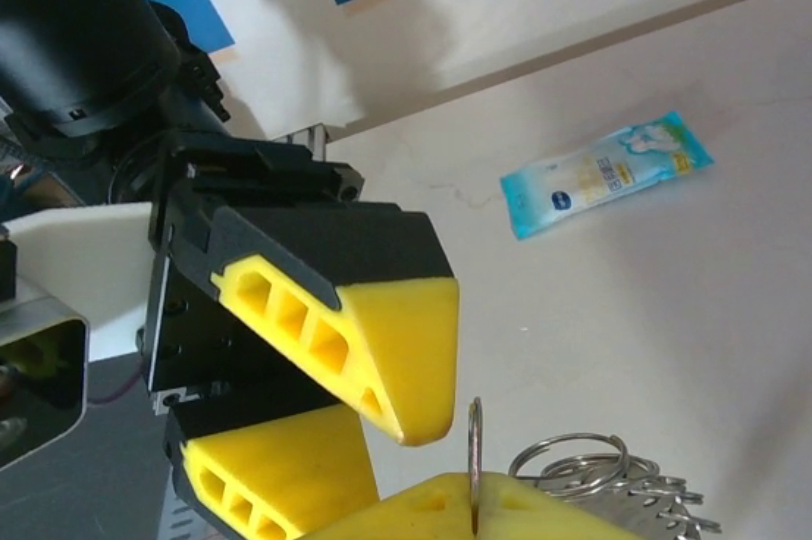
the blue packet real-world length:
0.176 metres
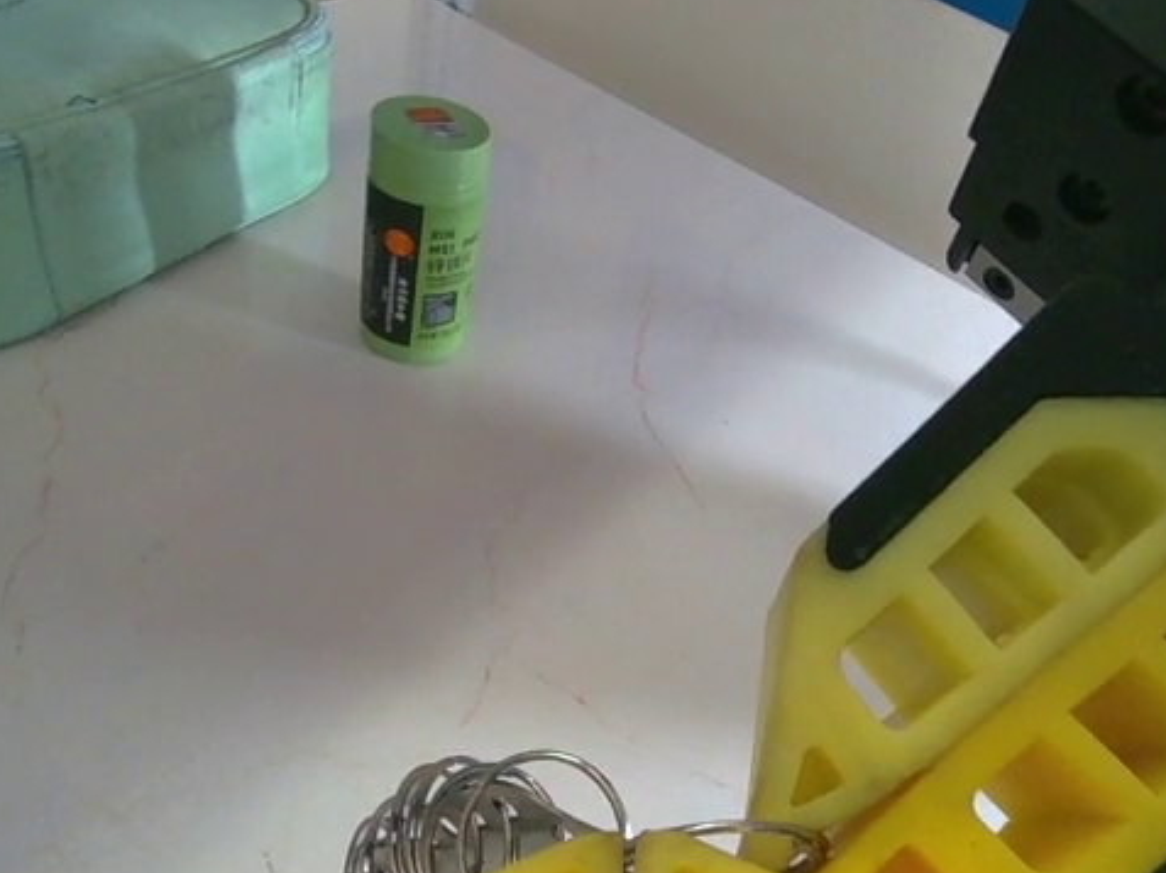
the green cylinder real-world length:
0.115 metres
